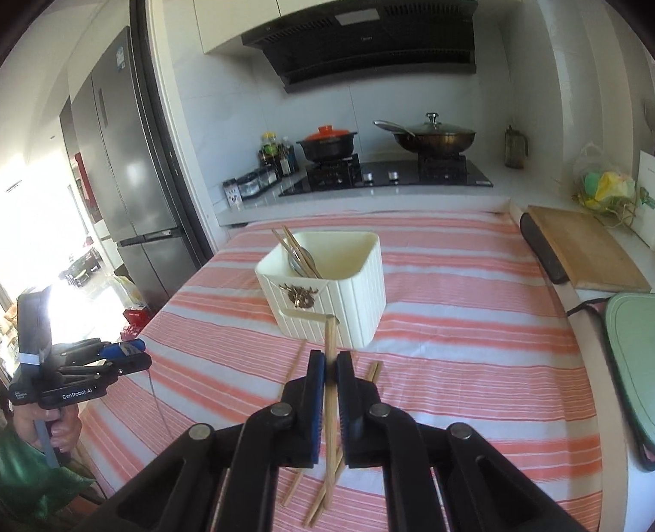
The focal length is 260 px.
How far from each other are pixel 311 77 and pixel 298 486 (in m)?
1.36

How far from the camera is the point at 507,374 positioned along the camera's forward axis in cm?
26.2

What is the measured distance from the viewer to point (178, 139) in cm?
75.4

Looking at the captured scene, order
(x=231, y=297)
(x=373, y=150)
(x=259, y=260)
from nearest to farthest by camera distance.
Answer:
(x=231, y=297), (x=259, y=260), (x=373, y=150)

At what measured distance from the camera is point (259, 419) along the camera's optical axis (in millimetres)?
64

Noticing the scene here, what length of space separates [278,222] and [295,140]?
2.203 ft

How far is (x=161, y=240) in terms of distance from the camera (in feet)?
3.56

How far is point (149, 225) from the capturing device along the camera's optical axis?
1065mm

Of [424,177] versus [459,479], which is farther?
[424,177]

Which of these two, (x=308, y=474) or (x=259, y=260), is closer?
(x=308, y=474)

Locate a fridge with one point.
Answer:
(114, 171)

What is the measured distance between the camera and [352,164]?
1029 millimetres

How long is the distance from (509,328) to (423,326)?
0.14 m

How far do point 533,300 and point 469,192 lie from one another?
424 millimetres

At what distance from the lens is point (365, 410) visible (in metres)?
0.07

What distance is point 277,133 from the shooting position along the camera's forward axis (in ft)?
4.23

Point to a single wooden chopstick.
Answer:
(330, 343)

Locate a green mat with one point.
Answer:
[642,368]

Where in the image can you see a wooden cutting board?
(586, 248)

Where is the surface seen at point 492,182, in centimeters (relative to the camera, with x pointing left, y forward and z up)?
(-54.2, 72.0, 28.6)

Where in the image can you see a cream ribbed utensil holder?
[329,291]

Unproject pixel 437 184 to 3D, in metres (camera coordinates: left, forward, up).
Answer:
(-0.344, 0.753, 0.261)
